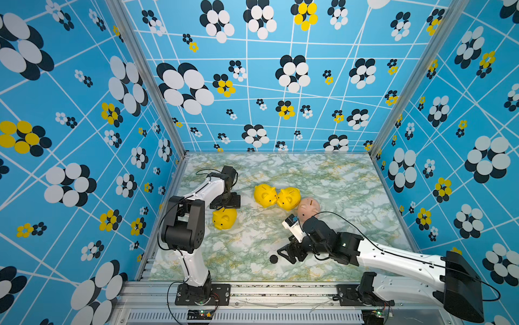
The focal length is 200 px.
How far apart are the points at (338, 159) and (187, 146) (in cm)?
92.8
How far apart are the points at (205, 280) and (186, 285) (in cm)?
5.9
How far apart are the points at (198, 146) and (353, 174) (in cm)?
94.0
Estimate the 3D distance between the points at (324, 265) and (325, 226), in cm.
32.5
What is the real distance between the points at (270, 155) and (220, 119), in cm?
35.4
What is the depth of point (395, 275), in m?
0.500
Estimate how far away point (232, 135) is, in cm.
118.0
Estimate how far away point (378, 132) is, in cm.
114.3
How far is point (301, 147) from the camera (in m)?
1.244
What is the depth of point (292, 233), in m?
0.686
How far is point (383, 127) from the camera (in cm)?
110.3
